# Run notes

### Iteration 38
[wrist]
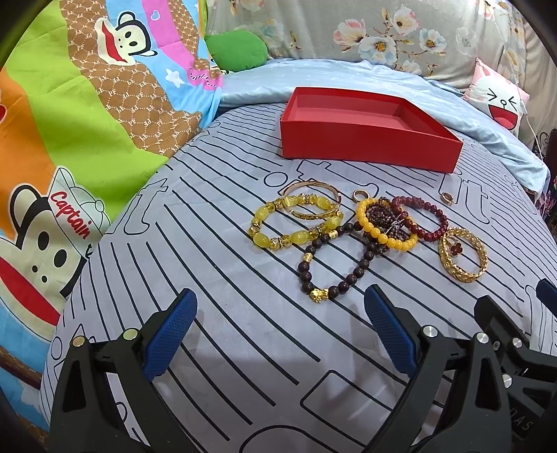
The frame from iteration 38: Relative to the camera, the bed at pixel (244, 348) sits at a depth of 11 cm.

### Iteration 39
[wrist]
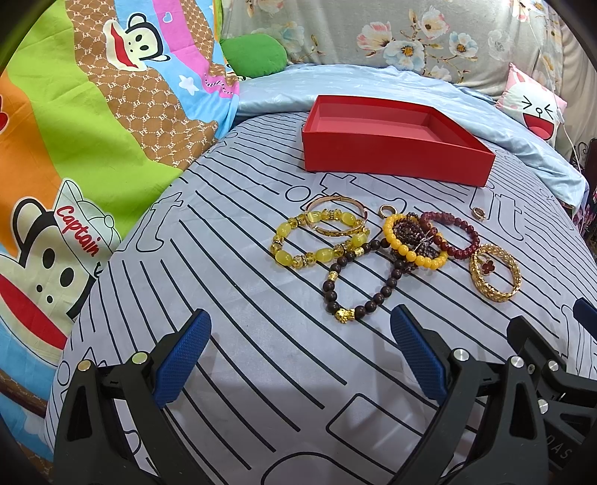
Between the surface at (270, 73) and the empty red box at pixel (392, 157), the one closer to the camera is the empty red box at pixel (392, 157).

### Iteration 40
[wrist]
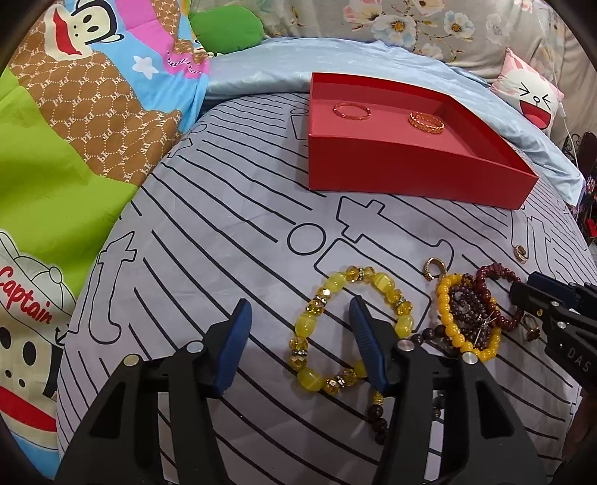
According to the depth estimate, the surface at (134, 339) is 11 cm from the camera.
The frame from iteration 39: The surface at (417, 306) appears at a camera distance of 14 cm.
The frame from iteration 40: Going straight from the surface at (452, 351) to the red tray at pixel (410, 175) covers 13 cm.
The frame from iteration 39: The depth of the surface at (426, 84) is 72 cm.
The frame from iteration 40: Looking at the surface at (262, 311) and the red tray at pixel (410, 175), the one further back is the red tray at pixel (410, 175).
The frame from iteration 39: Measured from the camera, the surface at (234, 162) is 29 cm away.
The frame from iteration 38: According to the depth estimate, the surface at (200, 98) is 42 cm from the camera.
